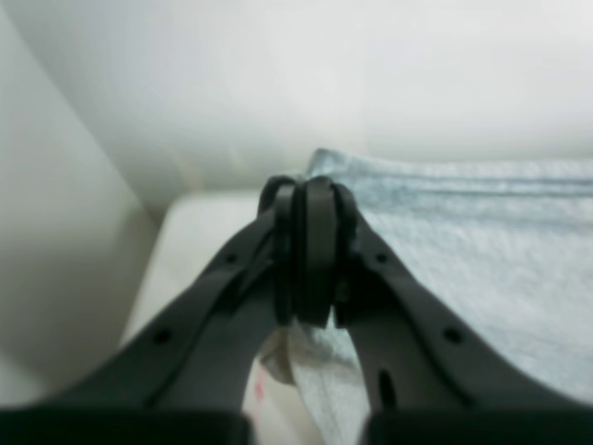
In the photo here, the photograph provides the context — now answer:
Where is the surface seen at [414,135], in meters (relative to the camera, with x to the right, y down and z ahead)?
(0.203, -0.148, 0.567)

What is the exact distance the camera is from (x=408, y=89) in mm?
513

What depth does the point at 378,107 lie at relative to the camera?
0.54 metres

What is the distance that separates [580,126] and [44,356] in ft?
3.18

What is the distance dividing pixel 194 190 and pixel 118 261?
21.8 cm

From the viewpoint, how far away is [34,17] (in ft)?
1.69

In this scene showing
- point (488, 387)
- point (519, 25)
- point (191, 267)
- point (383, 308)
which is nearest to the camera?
point (488, 387)

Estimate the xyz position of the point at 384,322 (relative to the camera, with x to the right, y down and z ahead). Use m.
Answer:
(0.020, 0.023, 0.076)

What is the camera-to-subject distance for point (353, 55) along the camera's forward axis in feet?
1.60

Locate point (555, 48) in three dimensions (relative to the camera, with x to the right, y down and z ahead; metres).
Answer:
(0.354, -0.238, 0.441)

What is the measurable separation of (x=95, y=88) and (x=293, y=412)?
59.9cm

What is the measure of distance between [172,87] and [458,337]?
0.61 m

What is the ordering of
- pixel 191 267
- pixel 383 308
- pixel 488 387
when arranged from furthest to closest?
pixel 191 267 > pixel 383 308 > pixel 488 387

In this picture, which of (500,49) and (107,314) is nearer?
(500,49)

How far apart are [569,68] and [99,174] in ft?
2.67

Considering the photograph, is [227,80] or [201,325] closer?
[201,325]

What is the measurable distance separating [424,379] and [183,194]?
0.73 m

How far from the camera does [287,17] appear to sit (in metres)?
0.46

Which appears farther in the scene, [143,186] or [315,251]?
[143,186]

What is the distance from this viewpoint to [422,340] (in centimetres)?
6.0

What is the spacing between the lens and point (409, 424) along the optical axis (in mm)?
39

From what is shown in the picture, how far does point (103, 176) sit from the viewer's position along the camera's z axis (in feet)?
2.26

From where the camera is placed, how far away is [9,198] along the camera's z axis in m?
0.54
